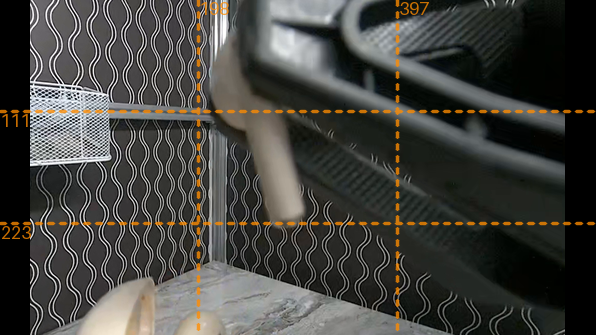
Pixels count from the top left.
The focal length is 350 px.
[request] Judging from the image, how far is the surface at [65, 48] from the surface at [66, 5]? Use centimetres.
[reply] 7.4 cm
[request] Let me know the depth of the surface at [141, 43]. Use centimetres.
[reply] 77.1 cm
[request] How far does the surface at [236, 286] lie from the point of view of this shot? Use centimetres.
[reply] 82.5 cm
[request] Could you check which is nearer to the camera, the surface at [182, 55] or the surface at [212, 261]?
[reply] The surface at [182, 55]
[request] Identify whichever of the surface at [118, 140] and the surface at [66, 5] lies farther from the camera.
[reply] The surface at [118, 140]
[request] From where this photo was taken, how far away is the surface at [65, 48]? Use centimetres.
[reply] 60.4 cm
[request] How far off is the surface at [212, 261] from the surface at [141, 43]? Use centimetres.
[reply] 60.0 cm
